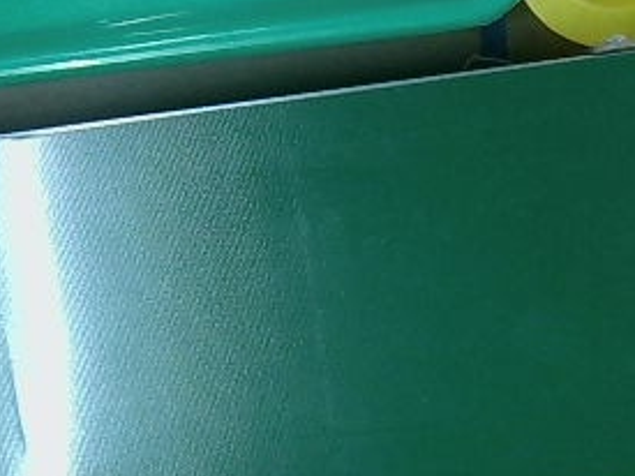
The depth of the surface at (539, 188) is 35.5 centimeters.
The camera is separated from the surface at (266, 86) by 43.5 centimeters.
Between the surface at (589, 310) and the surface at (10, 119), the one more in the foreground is the surface at (589, 310).
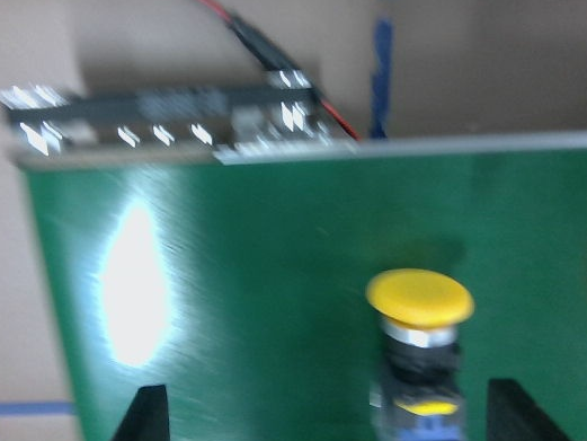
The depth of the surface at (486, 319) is 23.2 centimeters.
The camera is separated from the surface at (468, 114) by 26.2 centimeters.
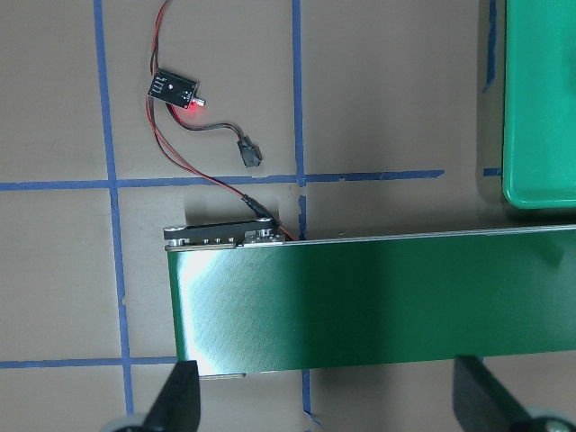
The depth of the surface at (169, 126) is 52.3 centimeters.
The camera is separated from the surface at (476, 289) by 48.4 centimeters.
